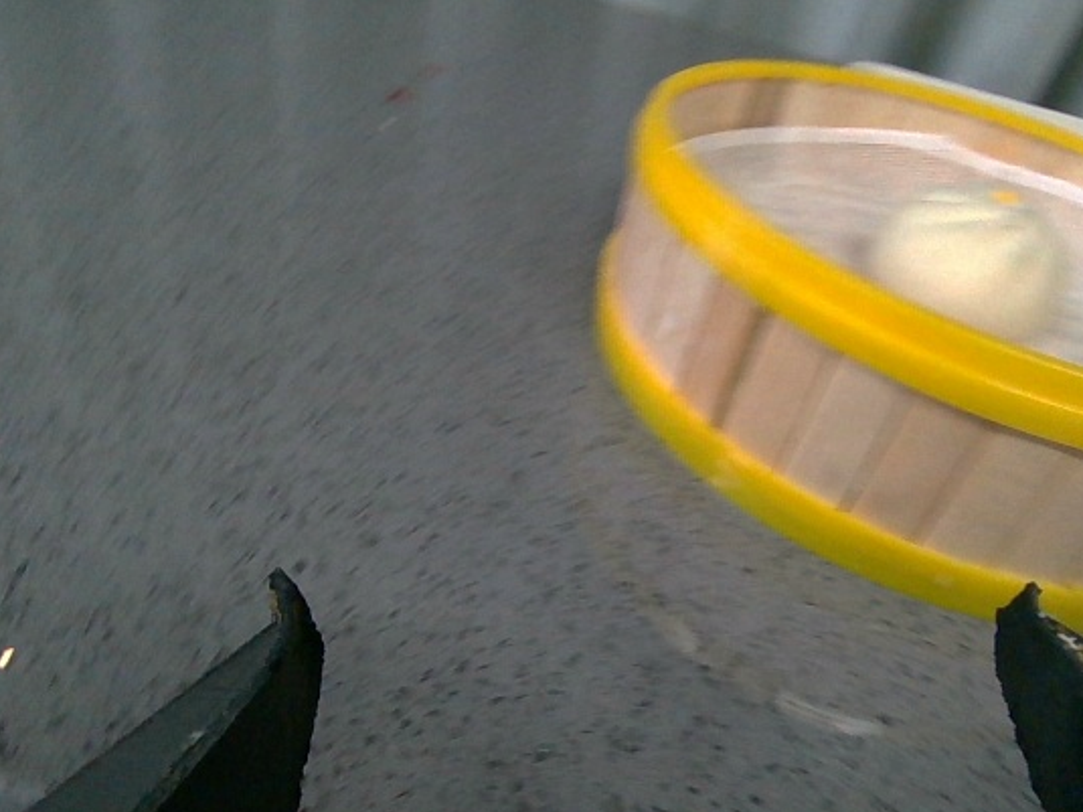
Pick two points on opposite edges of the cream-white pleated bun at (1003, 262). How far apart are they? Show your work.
Real size ≈ 5.4 cm
Endpoints: (892, 216), (1064, 288)
Size in the image = √((1064 - 892)² + (288 - 216)²) = 186 px
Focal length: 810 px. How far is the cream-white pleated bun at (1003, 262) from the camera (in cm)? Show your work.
Depth = focal length × real size / size in the image = 810 × 5.4 / 186 = 23.5 cm
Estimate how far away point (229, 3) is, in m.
0.46
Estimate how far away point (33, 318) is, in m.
0.21
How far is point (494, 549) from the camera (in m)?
0.18
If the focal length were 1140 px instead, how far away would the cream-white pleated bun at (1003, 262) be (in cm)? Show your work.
Depth = focal length × real size / size in the image = 1140 × 5.4 / 186 = 33.1 cm
